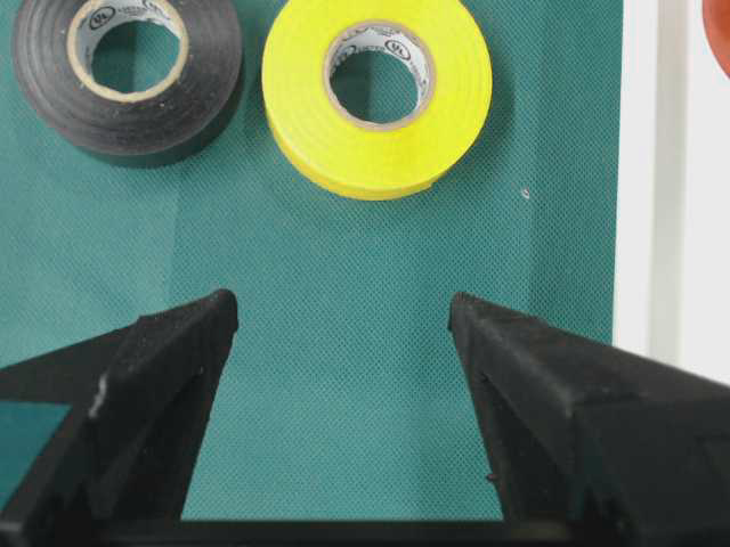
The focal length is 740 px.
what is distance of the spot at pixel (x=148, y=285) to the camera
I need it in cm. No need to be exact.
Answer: ~24 centimeters
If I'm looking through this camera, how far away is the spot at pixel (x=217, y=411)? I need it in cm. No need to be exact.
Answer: ~24 centimeters
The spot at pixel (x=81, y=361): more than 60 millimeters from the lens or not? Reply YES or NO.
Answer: YES
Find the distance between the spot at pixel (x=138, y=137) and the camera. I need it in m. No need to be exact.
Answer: ~0.23 meters
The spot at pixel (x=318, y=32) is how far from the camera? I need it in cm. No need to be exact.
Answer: ~23 centimeters
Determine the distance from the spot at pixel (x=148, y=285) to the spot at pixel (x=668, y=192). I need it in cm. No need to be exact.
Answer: ~18 centimeters
